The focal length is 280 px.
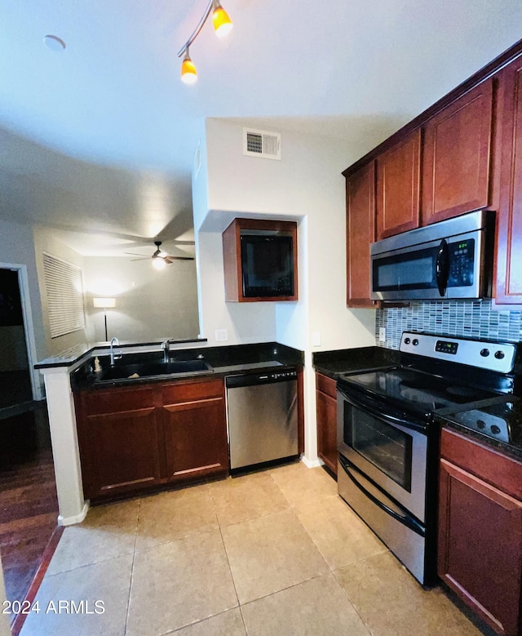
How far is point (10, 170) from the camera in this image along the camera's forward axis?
8.38 ft

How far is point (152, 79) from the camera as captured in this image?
4.97 ft

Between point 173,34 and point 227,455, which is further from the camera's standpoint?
point 227,455

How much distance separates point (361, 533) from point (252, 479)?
2.90ft

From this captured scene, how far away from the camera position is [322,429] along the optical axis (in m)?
2.32

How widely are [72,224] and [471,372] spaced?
5176 mm

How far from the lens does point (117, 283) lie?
6.49 m

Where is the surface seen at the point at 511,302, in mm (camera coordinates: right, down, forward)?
(1145, -71, 1267)

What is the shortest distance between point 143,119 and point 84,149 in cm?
74

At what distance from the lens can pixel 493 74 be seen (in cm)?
127

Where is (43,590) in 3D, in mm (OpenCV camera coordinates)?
(-1132, 1418, 1444)

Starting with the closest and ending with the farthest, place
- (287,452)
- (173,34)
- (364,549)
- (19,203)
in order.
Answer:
1. (173,34)
2. (364,549)
3. (287,452)
4. (19,203)

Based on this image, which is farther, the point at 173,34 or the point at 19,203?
the point at 19,203

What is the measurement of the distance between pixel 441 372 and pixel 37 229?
5433 mm

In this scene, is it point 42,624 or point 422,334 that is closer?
point 42,624

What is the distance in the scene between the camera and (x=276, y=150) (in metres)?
2.07

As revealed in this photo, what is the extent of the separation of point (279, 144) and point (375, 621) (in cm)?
282

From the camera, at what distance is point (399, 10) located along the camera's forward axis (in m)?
1.18

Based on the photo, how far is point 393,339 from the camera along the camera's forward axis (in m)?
2.35

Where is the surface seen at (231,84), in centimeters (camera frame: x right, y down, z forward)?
(-17, -132, 157)

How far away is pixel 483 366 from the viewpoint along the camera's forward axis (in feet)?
5.21

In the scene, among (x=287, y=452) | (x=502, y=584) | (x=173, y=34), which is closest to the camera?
(x=502, y=584)

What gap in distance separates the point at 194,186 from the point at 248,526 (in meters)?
2.79
